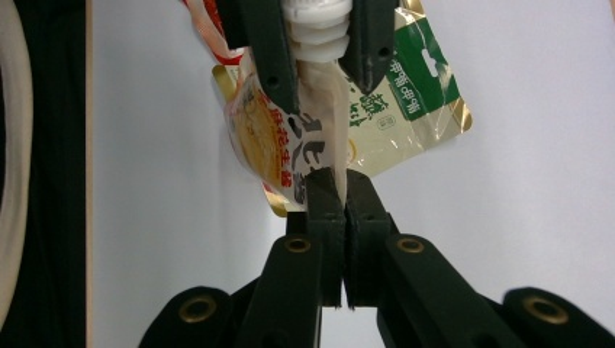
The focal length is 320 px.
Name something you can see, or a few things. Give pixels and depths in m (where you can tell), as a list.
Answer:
- cap (315,29): 0.074 m
- pouch (271,145)

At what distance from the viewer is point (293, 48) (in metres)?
0.079

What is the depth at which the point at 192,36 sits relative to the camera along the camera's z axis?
24.1 centimetres

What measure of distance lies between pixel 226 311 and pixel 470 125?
26.2 centimetres

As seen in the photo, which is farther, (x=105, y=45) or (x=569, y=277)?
(x=569, y=277)

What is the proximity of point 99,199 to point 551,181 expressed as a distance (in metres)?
0.372

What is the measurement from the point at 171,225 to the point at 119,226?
0.110 ft

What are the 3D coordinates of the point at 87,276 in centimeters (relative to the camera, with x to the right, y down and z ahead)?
(-14.4, 6.7, 20.5)

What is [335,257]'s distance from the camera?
0.070 metres

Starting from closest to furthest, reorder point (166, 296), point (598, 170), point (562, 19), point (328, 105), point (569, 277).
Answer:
1. point (328, 105)
2. point (166, 296)
3. point (569, 277)
4. point (598, 170)
5. point (562, 19)

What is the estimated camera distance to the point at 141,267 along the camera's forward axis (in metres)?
0.211

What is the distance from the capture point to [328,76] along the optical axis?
3.22 inches

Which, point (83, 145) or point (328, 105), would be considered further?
point (83, 145)

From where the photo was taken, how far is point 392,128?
0.851 feet

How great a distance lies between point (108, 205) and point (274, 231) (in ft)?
0.378

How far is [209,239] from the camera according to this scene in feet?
0.728

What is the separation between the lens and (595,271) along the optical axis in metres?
0.280

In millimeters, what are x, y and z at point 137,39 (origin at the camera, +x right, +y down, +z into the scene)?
(-126, -100, 233)
